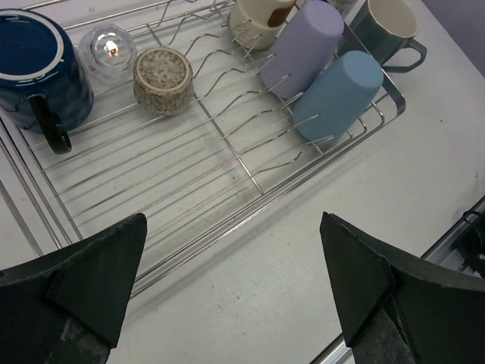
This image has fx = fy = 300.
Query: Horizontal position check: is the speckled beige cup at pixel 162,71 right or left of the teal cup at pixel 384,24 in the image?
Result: left
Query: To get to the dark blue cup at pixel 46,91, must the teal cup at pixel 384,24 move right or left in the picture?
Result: left
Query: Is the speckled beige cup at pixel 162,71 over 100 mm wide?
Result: no
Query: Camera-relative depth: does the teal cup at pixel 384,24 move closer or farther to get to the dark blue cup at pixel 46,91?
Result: closer
